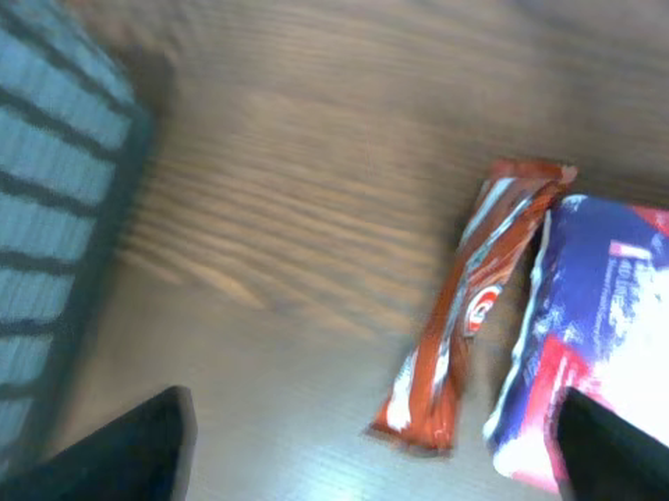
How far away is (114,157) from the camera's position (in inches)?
11.91

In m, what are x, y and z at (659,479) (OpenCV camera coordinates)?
(0.045, 0.031, 0.058)

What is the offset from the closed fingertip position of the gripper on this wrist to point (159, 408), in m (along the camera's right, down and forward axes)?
(-0.040, -0.004, -0.007)

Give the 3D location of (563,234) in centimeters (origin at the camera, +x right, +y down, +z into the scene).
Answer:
(10.8, -0.8, 20.4)

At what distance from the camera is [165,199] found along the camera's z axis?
33.2cm

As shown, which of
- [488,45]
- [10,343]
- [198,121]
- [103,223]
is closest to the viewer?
[10,343]

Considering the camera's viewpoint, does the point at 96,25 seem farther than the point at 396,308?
Yes

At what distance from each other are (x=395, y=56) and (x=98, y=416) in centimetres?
31.4

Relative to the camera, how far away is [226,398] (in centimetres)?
29.0

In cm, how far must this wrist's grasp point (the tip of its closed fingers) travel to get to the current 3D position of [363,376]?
18.0

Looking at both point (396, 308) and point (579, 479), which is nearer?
point (579, 479)

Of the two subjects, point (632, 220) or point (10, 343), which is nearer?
point (632, 220)

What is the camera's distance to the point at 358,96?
0.307 meters

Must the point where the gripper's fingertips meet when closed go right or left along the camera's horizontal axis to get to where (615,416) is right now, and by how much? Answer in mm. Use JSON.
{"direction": "right", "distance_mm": 42}

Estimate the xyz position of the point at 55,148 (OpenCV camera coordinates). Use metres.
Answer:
(-0.150, -0.055, 0.254)

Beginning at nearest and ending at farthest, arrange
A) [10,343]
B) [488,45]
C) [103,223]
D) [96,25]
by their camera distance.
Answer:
[10,343] → [488,45] → [103,223] → [96,25]

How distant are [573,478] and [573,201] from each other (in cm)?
15.8

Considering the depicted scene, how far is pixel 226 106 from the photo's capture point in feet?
1.096

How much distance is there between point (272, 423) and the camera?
0.279 m

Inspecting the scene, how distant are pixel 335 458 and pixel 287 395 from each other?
0.046 metres

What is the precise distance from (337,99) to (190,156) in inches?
4.48

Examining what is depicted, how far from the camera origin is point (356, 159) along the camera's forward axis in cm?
29.8

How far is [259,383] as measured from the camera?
28.6cm

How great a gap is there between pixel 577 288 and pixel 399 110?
164mm

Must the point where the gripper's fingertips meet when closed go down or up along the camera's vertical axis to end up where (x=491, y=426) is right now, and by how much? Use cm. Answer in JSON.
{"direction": "down", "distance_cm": 4.9}

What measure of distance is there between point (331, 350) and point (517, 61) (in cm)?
21.8

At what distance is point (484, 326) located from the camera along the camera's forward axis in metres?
0.256
